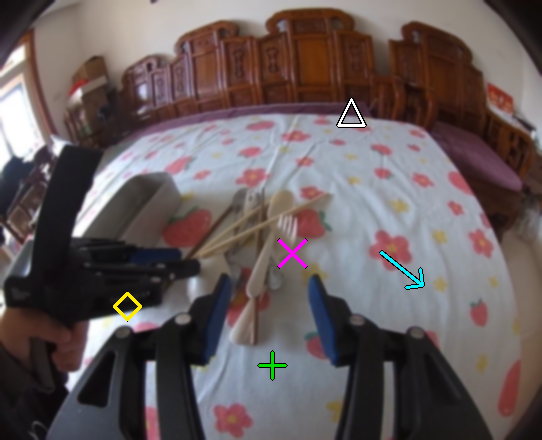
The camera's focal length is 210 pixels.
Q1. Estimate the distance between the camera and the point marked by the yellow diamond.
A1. 9.8 cm

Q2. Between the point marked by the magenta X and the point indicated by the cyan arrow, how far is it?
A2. 15.3 cm

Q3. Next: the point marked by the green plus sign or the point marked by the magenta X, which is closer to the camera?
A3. the point marked by the green plus sign

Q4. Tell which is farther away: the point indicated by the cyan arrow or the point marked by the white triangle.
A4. the point marked by the white triangle

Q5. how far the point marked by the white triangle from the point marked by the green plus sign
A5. 103.9 cm

